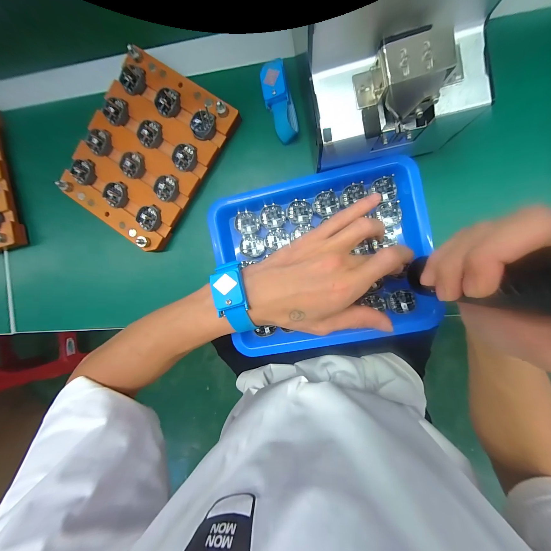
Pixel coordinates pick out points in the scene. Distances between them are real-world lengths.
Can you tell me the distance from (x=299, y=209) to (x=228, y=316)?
135 mm

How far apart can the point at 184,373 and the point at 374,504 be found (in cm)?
114.4

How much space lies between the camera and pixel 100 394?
22.9 centimetres

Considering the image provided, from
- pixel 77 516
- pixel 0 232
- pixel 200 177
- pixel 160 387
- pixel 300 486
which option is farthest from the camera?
pixel 160 387

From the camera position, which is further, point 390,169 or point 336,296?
point 390,169

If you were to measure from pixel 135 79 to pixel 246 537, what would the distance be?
438mm

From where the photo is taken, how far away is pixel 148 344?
0.768 feet

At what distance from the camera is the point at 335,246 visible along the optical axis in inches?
7.64

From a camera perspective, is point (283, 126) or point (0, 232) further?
point (0, 232)

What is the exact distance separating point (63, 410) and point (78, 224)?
247 millimetres

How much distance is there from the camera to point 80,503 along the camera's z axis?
16.6 cm

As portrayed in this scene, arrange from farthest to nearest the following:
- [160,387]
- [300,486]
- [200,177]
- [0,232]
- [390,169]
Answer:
[160,387] > [0,232] > [200,177] > [390,169] > [300,486]

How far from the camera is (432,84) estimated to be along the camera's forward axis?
0.162 meters

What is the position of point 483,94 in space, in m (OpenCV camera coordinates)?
(0.148, -0.127, 0.168)

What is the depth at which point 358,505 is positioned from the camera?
189mm

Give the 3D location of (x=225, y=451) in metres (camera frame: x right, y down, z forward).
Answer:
(-0.048, 0.172, 0.230)

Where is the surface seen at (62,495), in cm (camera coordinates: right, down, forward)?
(-14.8, 15.4, 16.6)

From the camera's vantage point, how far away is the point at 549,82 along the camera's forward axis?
0.245m

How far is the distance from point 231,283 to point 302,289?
58mm

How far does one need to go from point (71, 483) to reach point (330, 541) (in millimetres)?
192

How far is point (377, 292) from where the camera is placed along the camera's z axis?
0.249 metres

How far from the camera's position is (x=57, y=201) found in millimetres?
329

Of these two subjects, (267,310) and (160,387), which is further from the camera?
(160,387)
